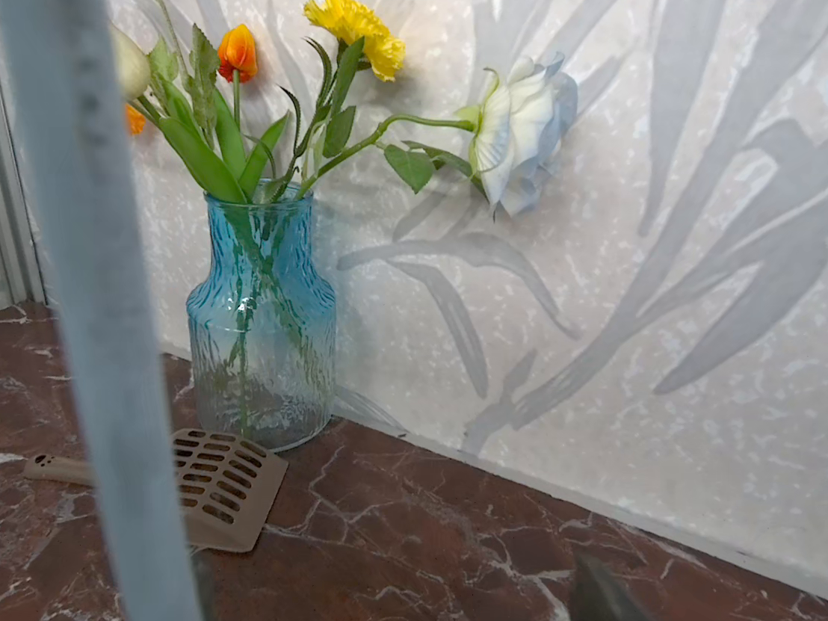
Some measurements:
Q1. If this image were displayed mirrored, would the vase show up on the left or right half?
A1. right

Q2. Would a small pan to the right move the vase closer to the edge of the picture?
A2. yes

